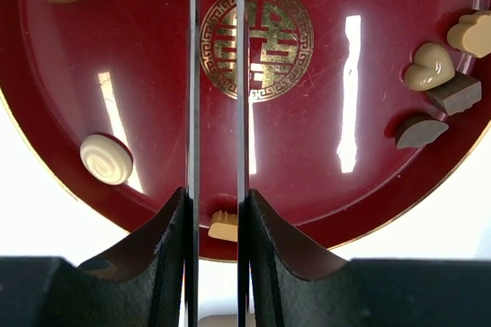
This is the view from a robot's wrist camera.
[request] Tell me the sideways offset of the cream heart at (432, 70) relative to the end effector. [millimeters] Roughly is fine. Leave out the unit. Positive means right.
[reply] 130
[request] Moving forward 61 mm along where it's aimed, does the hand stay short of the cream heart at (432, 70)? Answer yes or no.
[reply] Yes
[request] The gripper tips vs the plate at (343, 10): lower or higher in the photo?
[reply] Lower
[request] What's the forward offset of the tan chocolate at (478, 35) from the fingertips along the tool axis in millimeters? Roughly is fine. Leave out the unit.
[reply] 96
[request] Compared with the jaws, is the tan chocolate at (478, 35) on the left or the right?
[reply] right
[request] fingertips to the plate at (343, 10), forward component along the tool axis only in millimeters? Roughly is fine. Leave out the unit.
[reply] 115
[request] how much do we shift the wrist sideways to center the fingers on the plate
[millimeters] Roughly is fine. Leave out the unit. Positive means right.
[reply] 74
